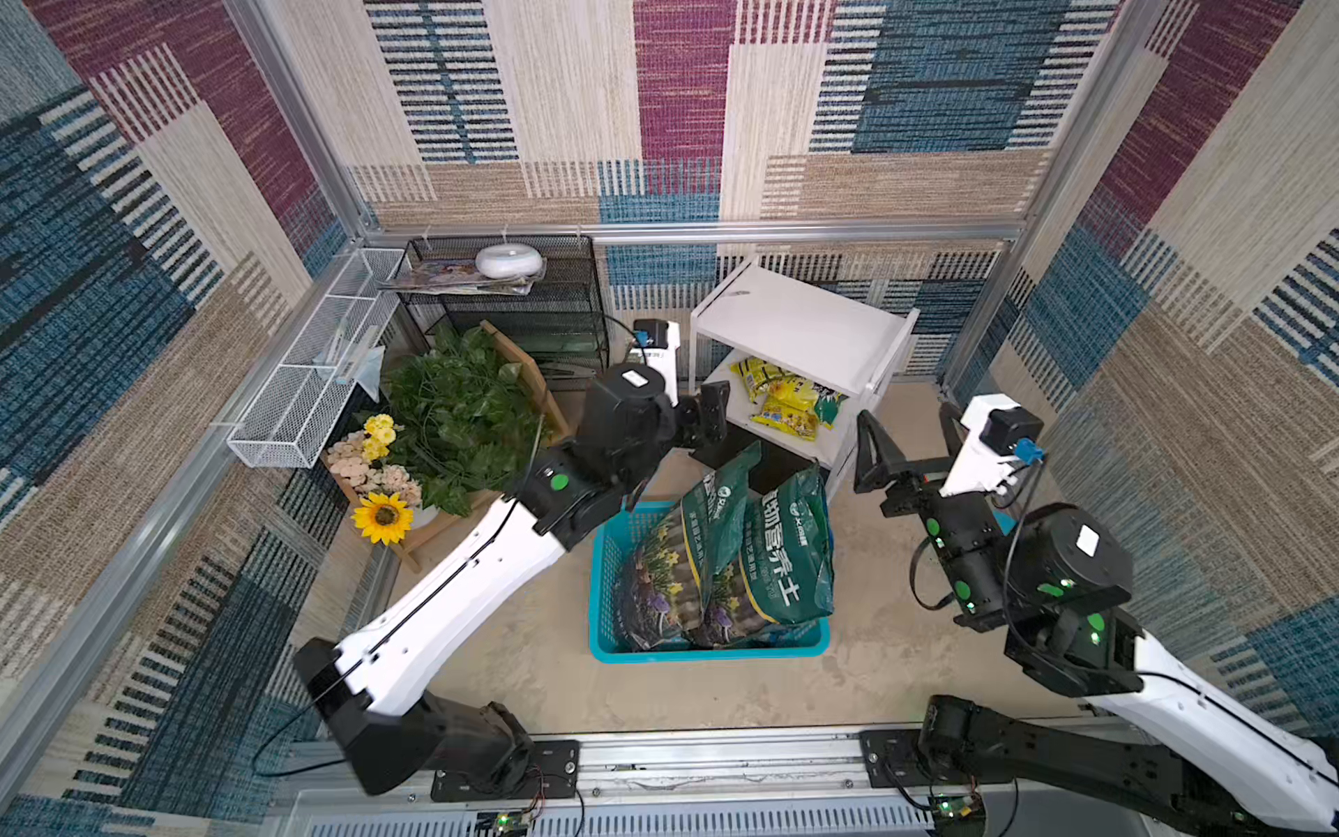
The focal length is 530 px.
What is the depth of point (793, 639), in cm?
84.8
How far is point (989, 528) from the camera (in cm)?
45.7
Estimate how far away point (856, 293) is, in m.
1.10
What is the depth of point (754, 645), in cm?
85.1
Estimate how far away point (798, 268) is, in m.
1.05
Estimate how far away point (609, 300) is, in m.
1.10
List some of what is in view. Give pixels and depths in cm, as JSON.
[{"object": "white round device", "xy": [498, 259], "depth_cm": 90.5}, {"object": "green leafy plant", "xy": [462, 412], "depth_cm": 85.8}, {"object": "black wire shelf", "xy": [543, 293], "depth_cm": 86.0}, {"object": "magazine on black shelf", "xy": [457, 277], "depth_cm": 90.6}]
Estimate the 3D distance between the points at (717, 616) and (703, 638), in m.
0.05
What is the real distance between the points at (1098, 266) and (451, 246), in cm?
106.7
